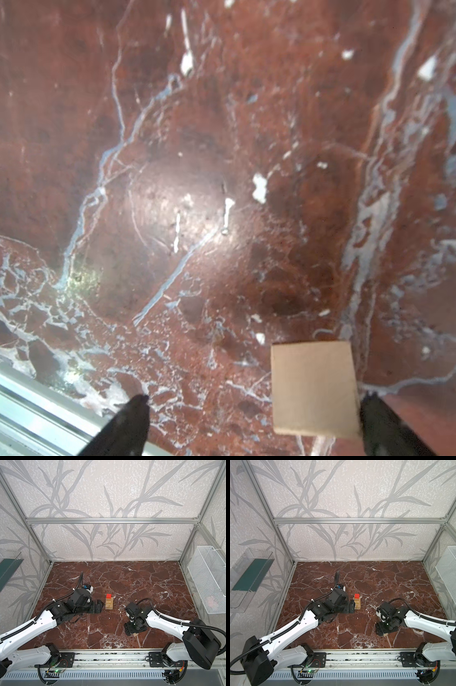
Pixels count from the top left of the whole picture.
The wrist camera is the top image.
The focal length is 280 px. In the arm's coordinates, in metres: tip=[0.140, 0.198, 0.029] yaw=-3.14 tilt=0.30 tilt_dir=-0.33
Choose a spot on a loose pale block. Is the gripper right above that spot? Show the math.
Loose pale block: at (313, 390)
Where the gripper would land: (264, 359)
Error right in the picture ≈ 0.020 m
Error up in the picture ≈ 0.004 m
Picture right, in the arm's axes = (cos(yaw), sin(yaw)) = (cos(-3.14), sin(-3.14)) = (-1.000, -0.002)
Picture up, in the arm's axes = (-sin(yaw), cos(yaw)) = (0.002, -1.000)
Move = error right × picture right + error up × picture up = 0.020 × (-1.000, -0.002) + 0.004 × (0.002, -1.000) = (-0.020, -0.004) m
Target = tip + move = (0.140, 0.198) + (-0.020, -0.004) = (0.120, 0.194) m
Distance to move = √((-0.020)² + (-0.004)²) = 0.02040 m
Lined up (within 0.02 m)? 0.02040 ≥ 0.02, so no
